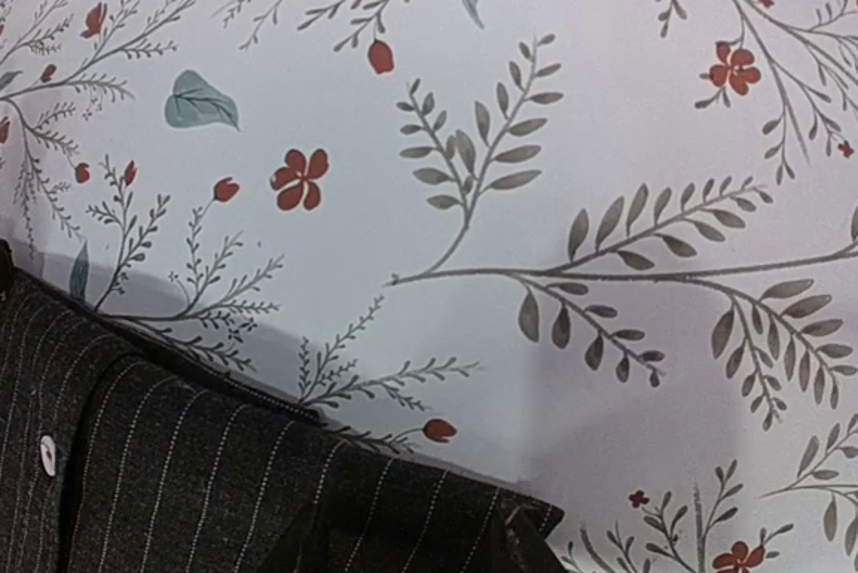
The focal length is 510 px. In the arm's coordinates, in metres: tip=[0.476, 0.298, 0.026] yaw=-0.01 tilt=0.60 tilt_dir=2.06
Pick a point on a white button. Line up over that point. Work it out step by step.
White button: at (46, 445)
Spot straight below the gripper: (413, 516)
Gap right in the picture ≈ -0.112 m
Gap up in the picture ≈ 0.002 m
Picture right, in the arm's axes = (cos(yaw), sin(yaw)) = (cos(-0.01), sin(-0.01)) = (1.000, -0.010)
Picture up, in the arm's axes = (-sin(yaw), cos(yaw)) = (0.010, 1.000)
Move = gap right × picture right + gap up × picture up = -0.112 × (1.000, -0.010) + 0.002 × (0.010, 1.000) = (-0.112, 0.003) m
New position = tip + move = (0.476, 0.298) + (-0.112, 0.003) = (0.364, 0.301) m
Distance to move = √((-0.112)² + 0.003²) = 0.112 m
Lined up before moving (within 0.02 m)? 0.112 ≥ 0.02, so no
